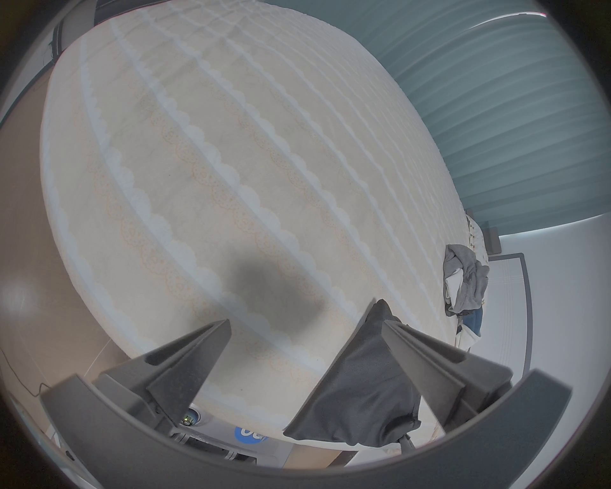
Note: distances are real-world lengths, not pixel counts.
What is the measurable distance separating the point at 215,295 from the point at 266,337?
0.059 m

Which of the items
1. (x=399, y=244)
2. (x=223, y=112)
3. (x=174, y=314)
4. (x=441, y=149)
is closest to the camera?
(x=174, y=314)

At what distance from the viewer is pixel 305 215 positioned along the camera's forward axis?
17.8 centimetres

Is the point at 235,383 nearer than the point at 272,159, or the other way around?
the point at 235,383

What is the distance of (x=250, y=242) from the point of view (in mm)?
144

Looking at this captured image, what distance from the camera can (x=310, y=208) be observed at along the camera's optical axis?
7.19 inches

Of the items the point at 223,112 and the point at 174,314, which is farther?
the point at 223,112

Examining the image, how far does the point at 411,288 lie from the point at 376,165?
0.247 meters

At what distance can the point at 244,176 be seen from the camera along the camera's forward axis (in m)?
0.148

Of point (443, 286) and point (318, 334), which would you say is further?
point (443, 286)

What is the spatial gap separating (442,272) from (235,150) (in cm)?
57.5

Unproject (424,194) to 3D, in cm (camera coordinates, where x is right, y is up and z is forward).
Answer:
(34.1, 14.1, 39.8)

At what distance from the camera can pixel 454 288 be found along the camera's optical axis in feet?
1.238

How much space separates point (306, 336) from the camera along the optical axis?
15.9 centimetres

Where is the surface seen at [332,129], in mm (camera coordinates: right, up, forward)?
(45, 181, 227)

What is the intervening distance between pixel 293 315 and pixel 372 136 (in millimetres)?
355

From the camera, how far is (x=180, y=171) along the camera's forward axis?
11.7 centimetres

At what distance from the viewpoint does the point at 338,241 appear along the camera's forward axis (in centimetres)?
19.8

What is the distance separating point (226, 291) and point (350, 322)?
0.495ft

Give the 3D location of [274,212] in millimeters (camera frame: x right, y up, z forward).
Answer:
(-29, 31, 160)

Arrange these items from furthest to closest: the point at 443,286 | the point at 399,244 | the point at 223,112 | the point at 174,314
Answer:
the point at 443,286 → the point at 399,244 → the point at 223,112 → the point at 174,314

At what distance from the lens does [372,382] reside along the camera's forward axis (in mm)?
179

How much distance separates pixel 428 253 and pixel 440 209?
0.269 m
